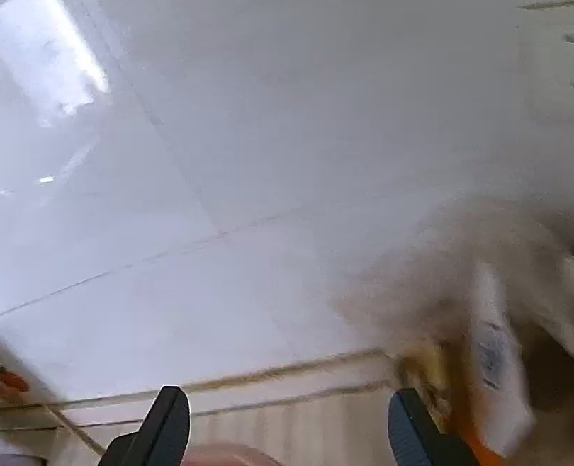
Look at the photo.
Point (312, 301) is more remote from the camera than point (485, 151) by 102 mm.
Point (229, 348) is more remote from the camera than point (42, 174) by 121 mm.
Point (351, 265) is more remote from the camera than point (422, 177) by 55 mm.
From point (351, 265) to point (229, 348) it is 164 mm.
Point (422, 177) lies at a distance from point (42, 174) of about 294 mm.
The z-distance from the camera to point (82, 185) is 321 mm.
The straight-line distance between point (312, 301) and point (485, 151) is 197 mm.
